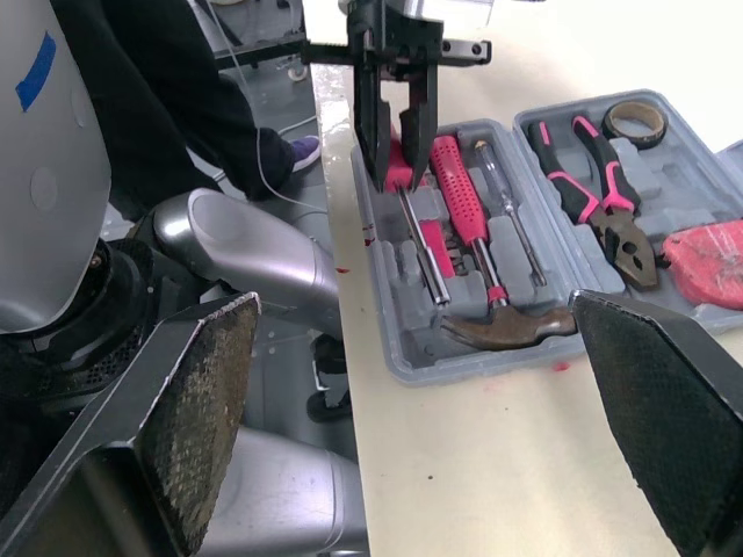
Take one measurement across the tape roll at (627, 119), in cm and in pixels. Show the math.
True size ≈ 4.3 cm
Edge pixels: (606, 112), (664, 133)
Size in the image = sqrt((664 - 606)^2 + (133 - 112)^2) = 62 px
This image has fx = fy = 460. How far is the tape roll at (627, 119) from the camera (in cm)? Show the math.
Depth = focal length * true size / size in the image = 460 * 4.3 / 62 = 31.9 cm
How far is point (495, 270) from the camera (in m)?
0.278
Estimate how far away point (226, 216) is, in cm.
43.4
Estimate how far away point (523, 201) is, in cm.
30.5
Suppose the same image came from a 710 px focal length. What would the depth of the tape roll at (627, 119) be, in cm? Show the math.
Depth = focal length * true size / size in the image = 710 * 4.3 / 62 = 49.2 cm
